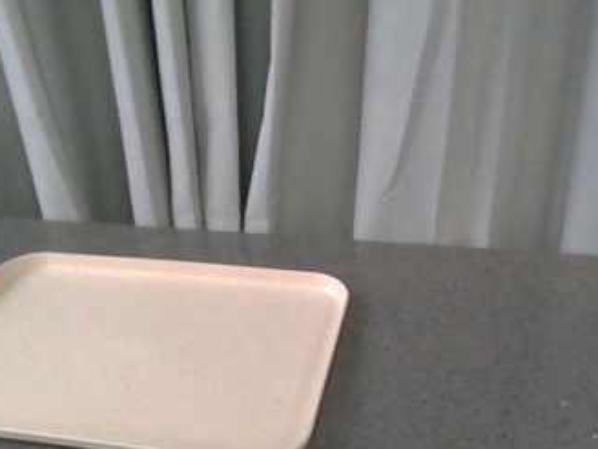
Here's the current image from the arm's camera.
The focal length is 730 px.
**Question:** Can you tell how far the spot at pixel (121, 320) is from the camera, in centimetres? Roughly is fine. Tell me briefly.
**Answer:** That's 59 cm.

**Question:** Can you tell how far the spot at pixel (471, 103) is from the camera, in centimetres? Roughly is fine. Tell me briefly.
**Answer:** Roughly 62 cm.

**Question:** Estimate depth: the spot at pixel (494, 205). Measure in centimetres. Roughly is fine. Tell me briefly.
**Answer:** 66 cm from the camera.

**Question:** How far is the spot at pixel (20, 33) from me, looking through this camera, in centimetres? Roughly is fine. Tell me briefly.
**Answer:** It's roughly 67 cm from the lens.

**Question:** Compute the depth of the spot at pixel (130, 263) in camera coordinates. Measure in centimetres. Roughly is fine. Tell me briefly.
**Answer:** 66 cm, roughly.

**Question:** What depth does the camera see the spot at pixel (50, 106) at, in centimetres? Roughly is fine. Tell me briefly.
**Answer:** Depth: 71 cm.

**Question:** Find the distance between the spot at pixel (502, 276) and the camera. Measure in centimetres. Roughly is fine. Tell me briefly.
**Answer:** About 64 cm from the camera.

